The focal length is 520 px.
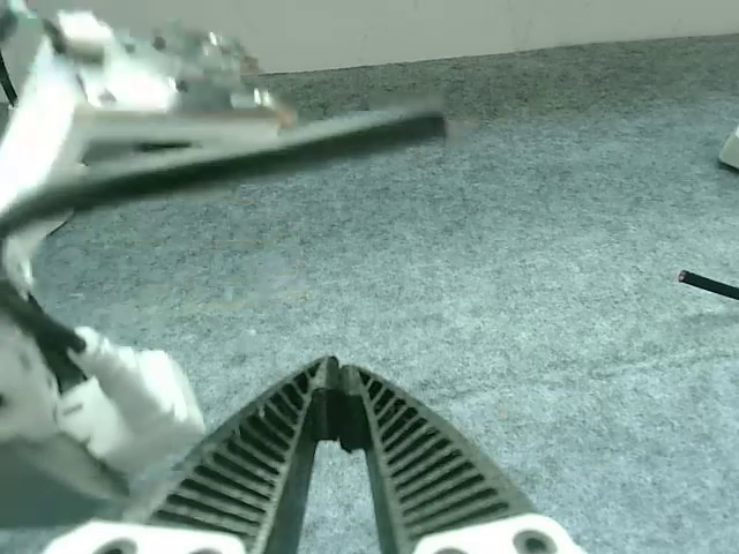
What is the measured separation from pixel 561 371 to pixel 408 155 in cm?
17.4

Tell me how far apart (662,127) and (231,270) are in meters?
0.29

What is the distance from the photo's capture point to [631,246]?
272 mm

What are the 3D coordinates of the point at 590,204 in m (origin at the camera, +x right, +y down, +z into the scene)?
(0.117, -0.041, 0.295)

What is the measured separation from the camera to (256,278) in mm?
260

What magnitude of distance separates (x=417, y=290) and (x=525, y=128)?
0.547 feet

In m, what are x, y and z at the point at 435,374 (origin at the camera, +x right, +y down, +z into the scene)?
(0.022, 0.041, 0.219)

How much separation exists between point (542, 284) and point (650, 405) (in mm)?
72

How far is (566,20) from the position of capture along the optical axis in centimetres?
42.3

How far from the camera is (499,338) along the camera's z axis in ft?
0.76

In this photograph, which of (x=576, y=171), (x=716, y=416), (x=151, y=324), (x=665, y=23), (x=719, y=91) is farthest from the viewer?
(x=665, y=23)

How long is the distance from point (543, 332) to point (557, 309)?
0.02 m

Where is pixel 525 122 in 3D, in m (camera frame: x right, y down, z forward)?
(0.098, -0.106, 0.357)

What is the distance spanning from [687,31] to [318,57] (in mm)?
320

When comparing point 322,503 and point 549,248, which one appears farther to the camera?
point 549,248

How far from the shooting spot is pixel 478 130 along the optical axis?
35.1 cm

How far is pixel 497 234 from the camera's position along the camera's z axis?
27.9 cm

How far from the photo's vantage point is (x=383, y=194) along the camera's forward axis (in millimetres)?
305

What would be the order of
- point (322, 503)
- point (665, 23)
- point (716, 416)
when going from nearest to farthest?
1. point (322, 503)
2. point (716, 416)
3. point (665, 23)

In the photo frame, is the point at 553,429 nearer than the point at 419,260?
Yes

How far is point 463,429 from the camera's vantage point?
202mm

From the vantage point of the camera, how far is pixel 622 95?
0.38m

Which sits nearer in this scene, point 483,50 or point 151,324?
point 151,324
